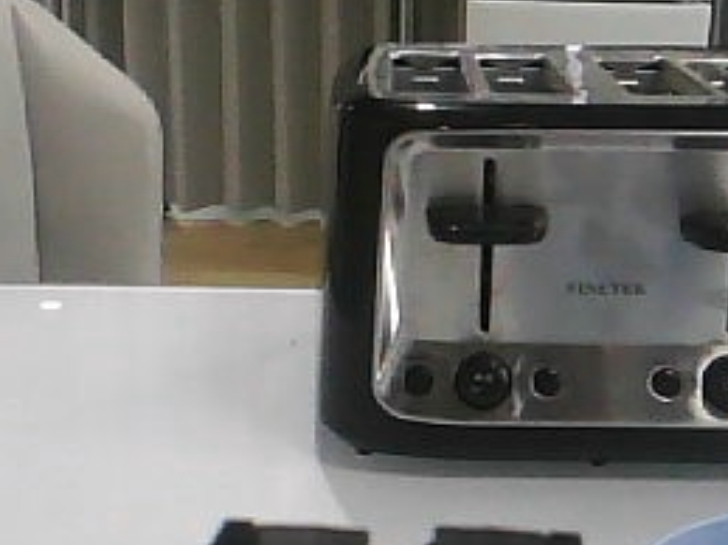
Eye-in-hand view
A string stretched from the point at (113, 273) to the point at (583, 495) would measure 107.1 centimetres.
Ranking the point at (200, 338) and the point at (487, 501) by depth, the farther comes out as the point at (200, 338).
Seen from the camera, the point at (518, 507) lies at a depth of 61.2 centimetres.
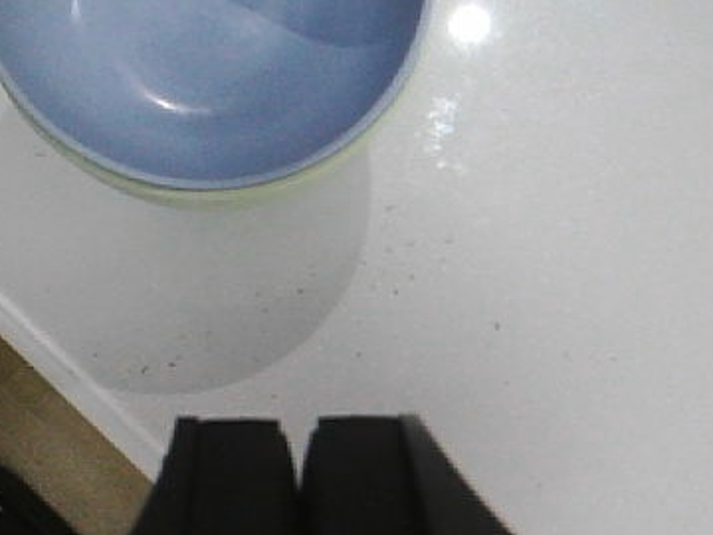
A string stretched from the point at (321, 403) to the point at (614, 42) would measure 17.1 centimetres.
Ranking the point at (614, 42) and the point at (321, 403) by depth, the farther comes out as the point at (614, 42).
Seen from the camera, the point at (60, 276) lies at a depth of 31.9 centimetres.
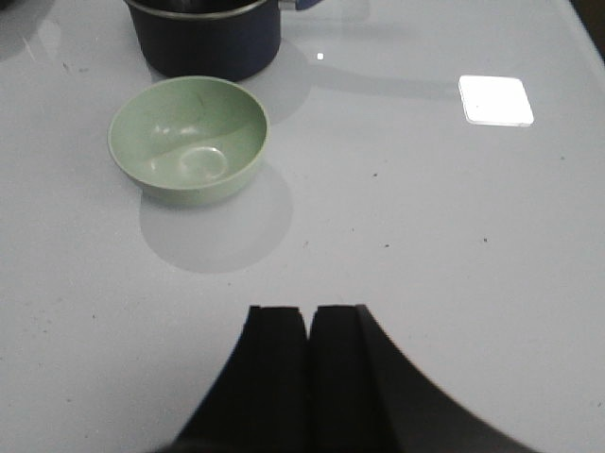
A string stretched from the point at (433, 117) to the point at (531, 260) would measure 18.3 centimetres.
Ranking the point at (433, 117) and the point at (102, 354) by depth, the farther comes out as the point at (433, 117).
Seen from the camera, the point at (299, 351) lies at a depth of 9.5 centimetres.
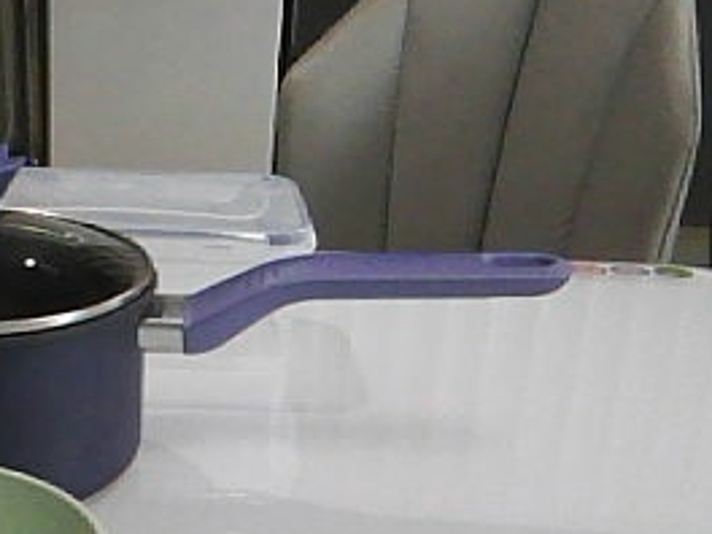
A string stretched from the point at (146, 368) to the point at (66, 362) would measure 19.2 centimetres.
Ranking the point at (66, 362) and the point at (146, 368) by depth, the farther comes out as the point at (146, 368).
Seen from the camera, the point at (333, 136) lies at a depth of 170.0 centimetres.
